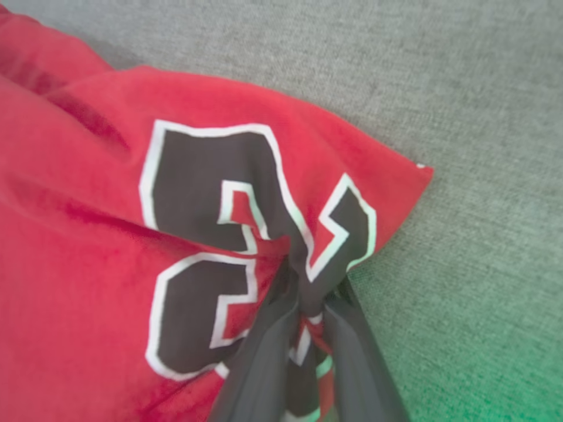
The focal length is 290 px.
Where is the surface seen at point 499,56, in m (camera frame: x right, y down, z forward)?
(0.059, -0.042, 0.072)

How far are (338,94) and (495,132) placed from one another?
4.7 cm

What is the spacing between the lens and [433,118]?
0.079 m

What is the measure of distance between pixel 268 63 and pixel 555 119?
88 mm

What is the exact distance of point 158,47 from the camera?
122mm

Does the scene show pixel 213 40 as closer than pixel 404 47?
No

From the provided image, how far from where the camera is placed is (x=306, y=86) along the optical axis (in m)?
0.097

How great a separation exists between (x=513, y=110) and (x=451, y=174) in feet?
0.074

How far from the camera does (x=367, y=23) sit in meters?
0.087

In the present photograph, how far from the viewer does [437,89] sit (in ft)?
0.257

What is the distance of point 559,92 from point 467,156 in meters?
0.027

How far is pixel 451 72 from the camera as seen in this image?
76 mm

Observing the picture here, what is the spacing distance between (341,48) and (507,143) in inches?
2.25

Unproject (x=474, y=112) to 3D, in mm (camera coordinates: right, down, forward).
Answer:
(53, -27, 74)

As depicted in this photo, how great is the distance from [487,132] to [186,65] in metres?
0.109

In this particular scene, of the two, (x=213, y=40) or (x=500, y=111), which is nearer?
(x=500, y=111)

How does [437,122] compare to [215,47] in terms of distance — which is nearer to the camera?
[437,122]

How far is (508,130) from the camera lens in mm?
71

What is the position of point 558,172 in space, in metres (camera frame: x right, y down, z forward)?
(0.071, -0.010, 0.067)

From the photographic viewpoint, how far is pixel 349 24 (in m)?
0.090

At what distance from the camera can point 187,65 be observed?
4.58 inches
